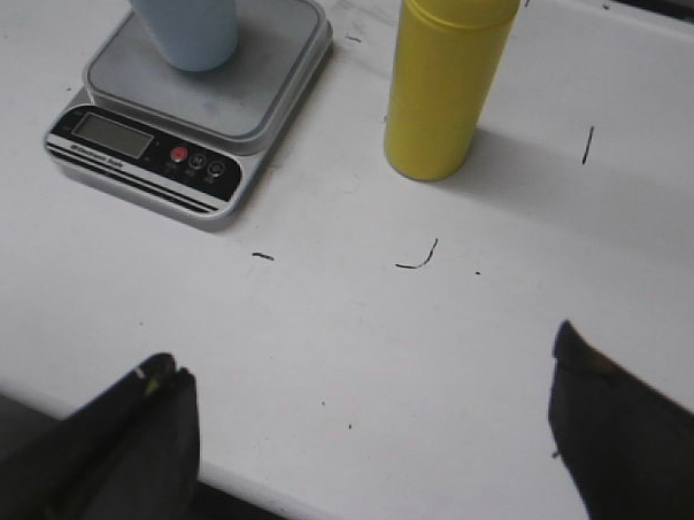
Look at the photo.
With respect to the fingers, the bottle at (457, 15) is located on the right.
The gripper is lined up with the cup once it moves 11.0 cm left and 7.6 cm up.
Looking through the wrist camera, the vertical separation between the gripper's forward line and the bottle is 7.4 cm up.
